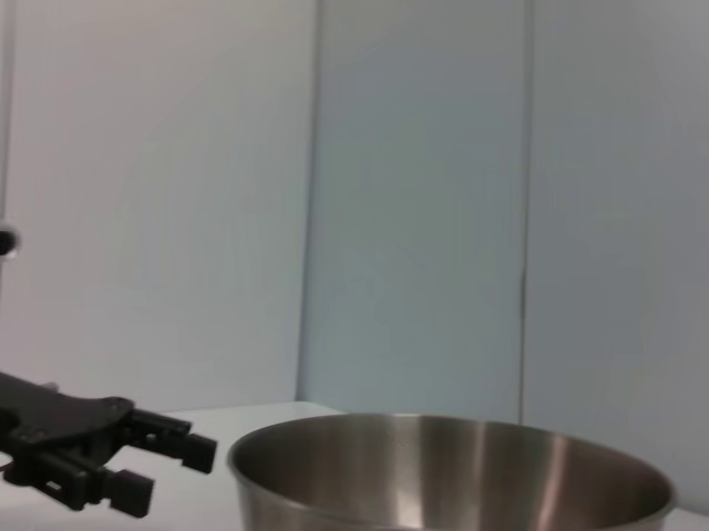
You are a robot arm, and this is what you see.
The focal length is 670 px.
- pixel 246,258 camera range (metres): 0.965
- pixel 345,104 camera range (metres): 0.986
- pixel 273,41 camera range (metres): 0.997
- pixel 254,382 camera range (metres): 0.981
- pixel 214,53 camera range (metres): 0.930
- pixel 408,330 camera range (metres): 0.856
